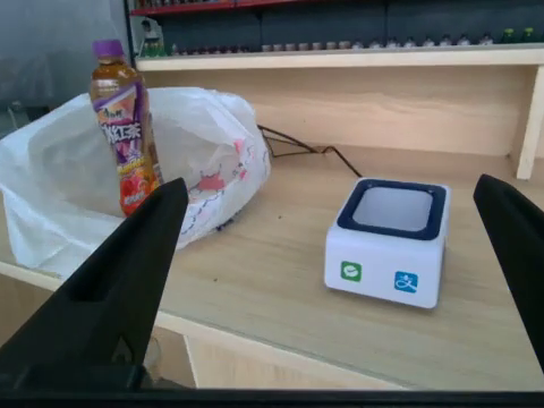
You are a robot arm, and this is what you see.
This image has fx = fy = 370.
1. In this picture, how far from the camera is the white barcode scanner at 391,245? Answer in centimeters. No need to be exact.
Estimated at 29 centimeters.
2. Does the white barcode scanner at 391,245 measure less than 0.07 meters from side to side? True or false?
False.
